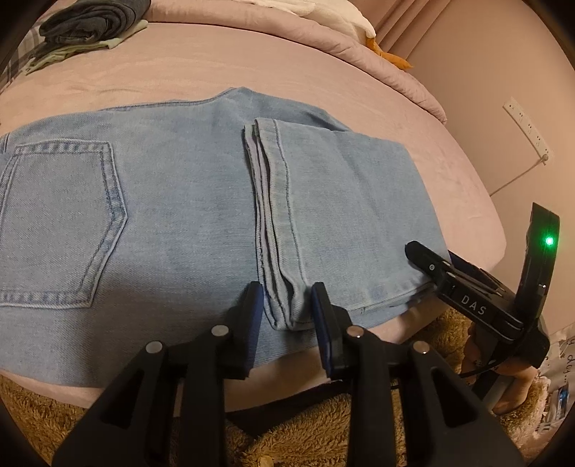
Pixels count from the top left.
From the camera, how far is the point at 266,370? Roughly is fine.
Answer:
Around 10 centimetres.
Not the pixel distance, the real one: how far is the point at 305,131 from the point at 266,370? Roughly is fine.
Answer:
roughly 17 centimetres
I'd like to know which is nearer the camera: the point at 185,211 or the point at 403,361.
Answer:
It looks like the point at 403,361 is nearer.
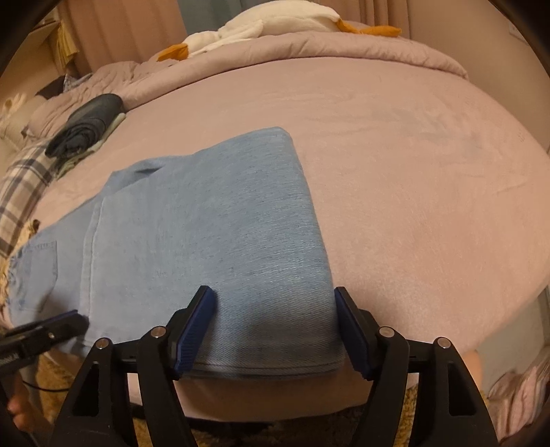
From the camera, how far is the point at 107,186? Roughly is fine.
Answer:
Around 18 centimetres.
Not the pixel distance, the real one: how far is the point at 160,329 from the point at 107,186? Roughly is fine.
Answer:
roughly 20 centimetres
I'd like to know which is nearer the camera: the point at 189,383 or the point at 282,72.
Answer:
It looks like the point at 189,383 is nearer.
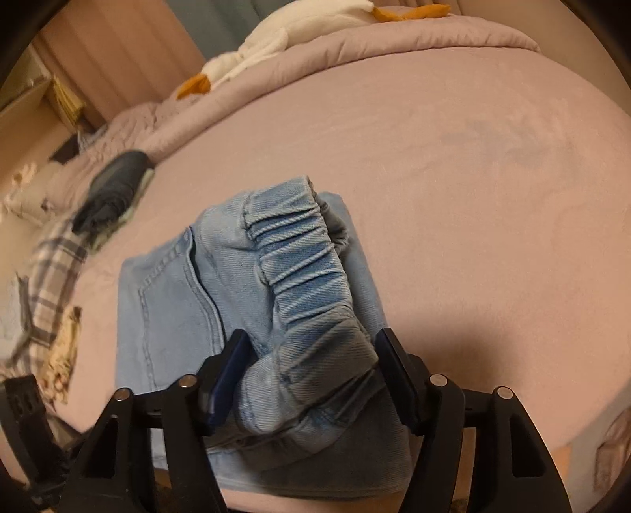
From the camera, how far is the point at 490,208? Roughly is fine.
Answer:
Around 13 centimetres.
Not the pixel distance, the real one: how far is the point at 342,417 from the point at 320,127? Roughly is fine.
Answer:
roughly 29 centimetres
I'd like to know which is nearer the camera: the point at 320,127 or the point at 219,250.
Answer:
It looks like the point at 219,250 is nearer.
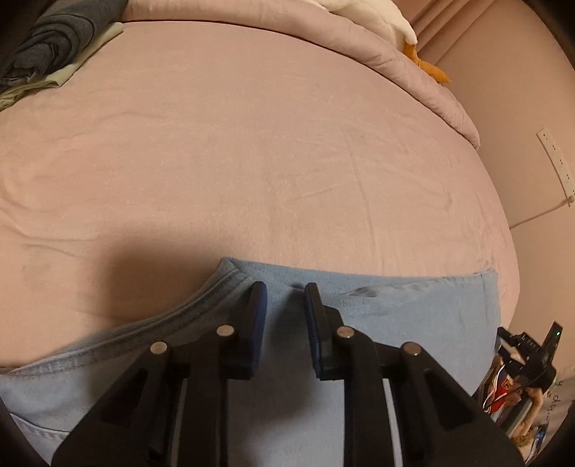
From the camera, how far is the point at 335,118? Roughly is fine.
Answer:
Around 22 centimetres.
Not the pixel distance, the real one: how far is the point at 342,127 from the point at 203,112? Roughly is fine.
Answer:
roughly 14 centimetres
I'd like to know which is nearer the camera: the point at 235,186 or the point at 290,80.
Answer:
It looks like the point at 235,186 is nearer.
